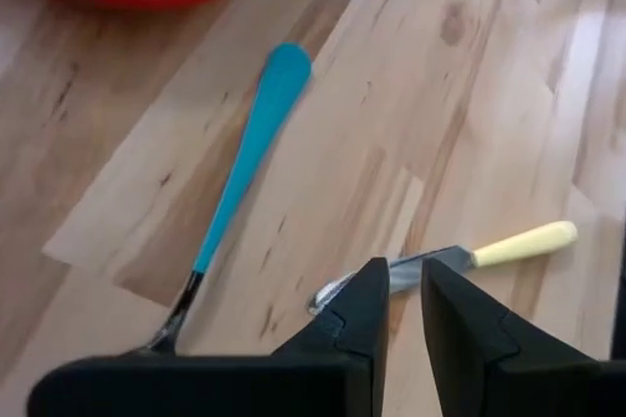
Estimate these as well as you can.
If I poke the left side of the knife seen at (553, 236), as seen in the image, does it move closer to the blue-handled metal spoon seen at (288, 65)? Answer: No
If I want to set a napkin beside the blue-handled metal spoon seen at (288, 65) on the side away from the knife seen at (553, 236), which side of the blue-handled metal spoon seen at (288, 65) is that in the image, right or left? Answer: Left
